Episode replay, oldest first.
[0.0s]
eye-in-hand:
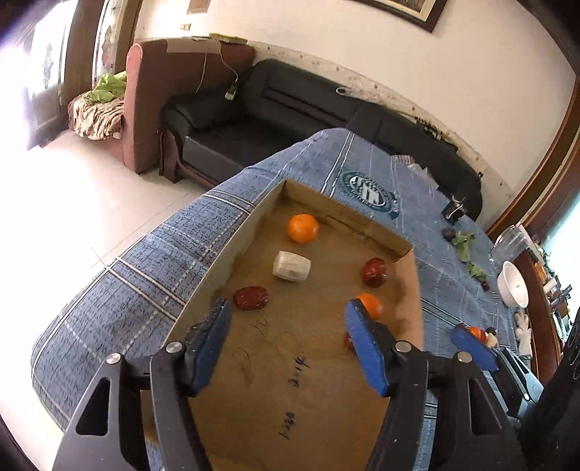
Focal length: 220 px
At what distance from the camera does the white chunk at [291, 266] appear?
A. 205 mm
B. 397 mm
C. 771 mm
A
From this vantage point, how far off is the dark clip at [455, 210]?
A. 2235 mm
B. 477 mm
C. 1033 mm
B
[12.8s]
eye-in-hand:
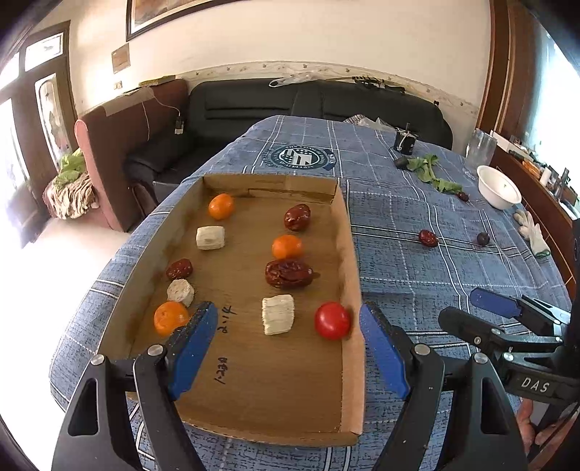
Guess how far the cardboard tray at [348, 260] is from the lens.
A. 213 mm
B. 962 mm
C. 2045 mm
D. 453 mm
A
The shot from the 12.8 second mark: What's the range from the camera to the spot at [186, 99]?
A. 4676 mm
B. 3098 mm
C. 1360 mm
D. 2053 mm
C
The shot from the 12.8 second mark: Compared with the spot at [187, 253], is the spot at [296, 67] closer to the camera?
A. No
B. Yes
A
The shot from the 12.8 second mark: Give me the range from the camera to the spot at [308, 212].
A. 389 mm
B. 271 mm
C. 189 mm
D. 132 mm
B
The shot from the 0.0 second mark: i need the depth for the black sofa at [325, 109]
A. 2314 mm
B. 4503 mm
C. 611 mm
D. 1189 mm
D
